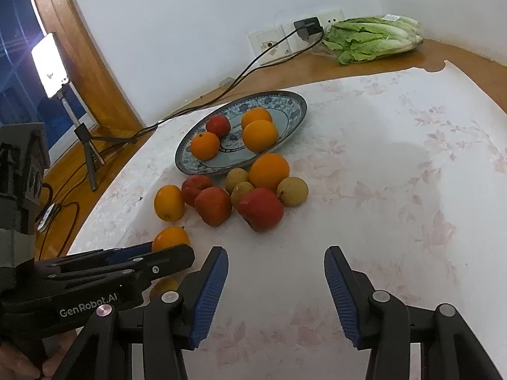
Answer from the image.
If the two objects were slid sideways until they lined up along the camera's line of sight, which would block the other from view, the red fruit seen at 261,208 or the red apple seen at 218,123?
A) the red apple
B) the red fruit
B
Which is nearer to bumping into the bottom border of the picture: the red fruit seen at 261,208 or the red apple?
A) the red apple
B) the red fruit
B
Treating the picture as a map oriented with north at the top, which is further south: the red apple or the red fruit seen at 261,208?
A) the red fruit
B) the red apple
A
